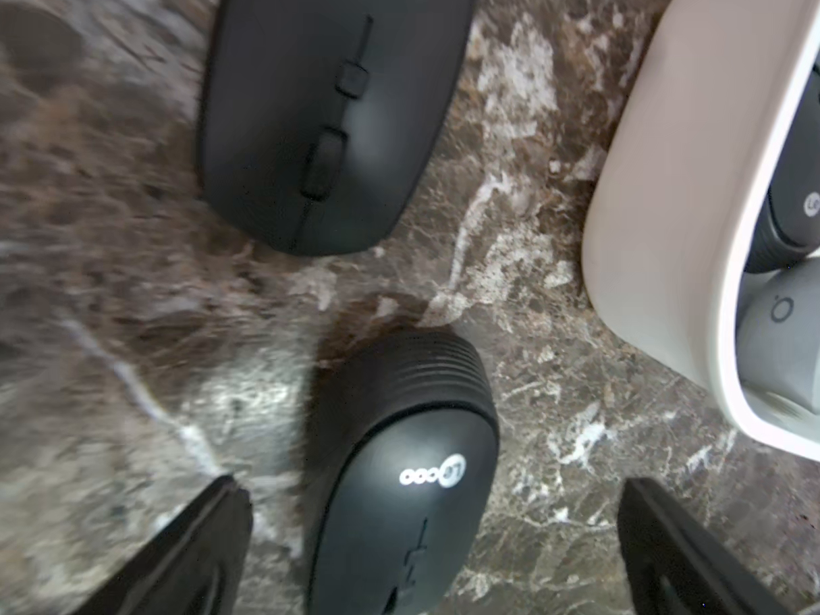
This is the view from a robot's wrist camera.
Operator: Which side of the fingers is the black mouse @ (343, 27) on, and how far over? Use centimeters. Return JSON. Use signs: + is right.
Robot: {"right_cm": -2.0}
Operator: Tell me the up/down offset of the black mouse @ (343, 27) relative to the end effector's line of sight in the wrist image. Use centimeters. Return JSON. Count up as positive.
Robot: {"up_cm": 8.3}
